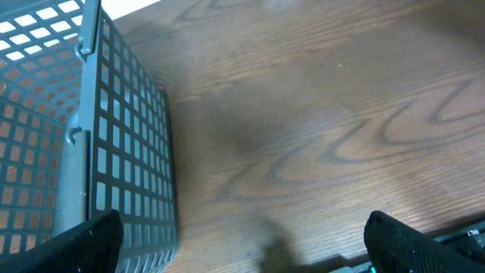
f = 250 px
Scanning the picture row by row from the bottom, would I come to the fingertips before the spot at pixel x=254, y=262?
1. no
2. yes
1

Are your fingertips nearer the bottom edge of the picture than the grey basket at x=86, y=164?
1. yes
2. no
1

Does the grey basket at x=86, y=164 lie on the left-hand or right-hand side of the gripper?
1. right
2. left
2

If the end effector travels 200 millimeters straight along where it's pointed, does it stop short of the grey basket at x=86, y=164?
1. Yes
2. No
2

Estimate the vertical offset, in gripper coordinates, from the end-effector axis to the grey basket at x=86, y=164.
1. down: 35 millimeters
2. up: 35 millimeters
1

